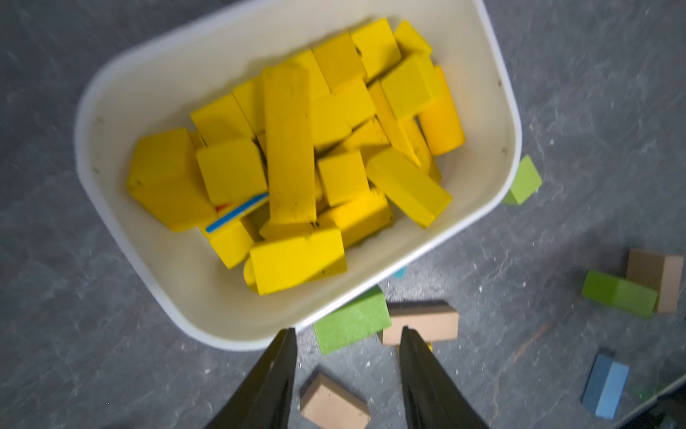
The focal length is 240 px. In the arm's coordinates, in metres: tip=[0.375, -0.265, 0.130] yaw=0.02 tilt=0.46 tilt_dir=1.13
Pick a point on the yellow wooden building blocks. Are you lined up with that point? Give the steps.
Yellow wooden building blocks: pixel (289, 148)
Where the gripper would land: (325, 282)
Offset right in the picture ≈ -0.020 m
Offset up in the picture ≈ 0.083 m
Picture right, in the arm's axes = (cos(yaw), sin(yaw)) = (cos(0.02), sin(0.02)) = (1.000, 0.020)
Picture up, in the arm's axes = (-sin(yaw), cos(yaw)) = (-0.020, 1.000)
Move = offset right · picture right + offset up · picture up = -0.020 · (1.000, 0.020) + 0.083 · (-0.020, 1.000) = (-0.022, 0.083) m
New position = tip + move = (0.375, -0.265) + (-0.022, 0.083) = (0.353, -0.182) m
Distance to move = √((-0.022)² + 0.083²) = 0.086 m
Lined up (within 0.02 m)? 0.086 ≥ 0.02, so no
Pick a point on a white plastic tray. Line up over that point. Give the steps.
White plastic tray: pixel (155, 74)
Where the gripper would land: (325, 282)
Offset right in the picture ≈ -0.090 m
Offset up in the picture ≈ 0.116 m
Picture right, in the arm's axes = (cos(yaw), sin(yaw)) = (cos(0.02), sin(0.02)) = (1.000, 0.020)
Picture up, in the arm's axes = (-sin(yaw), cos(yaw)) = (-0.020, 1.000)
Move = offset right · picture right + offset up · picture up = -0.090 · (1.000, 0.020) + 0.116 · (-0.020, 1.000) = (-0.092, 0.114) m
New position = tip + move = (0.375, -0.265) + (-0.092, 0.114) = (0.283, -0.151) m
Distance to move = √((-0.092)² + 0.114²) = 0.146 m
Lined up before moving (within 0.02 m)? 0.146 ≥ 0.02, so no
